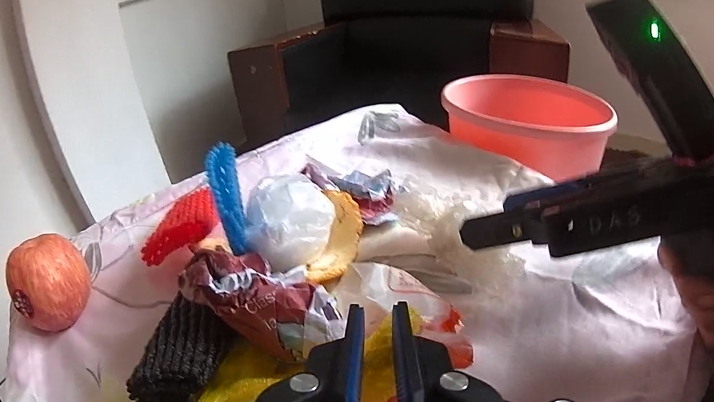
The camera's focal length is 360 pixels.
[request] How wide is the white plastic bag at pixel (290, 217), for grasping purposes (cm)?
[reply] 5.7 cm
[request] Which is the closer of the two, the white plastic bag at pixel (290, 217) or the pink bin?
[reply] the white plastic bag
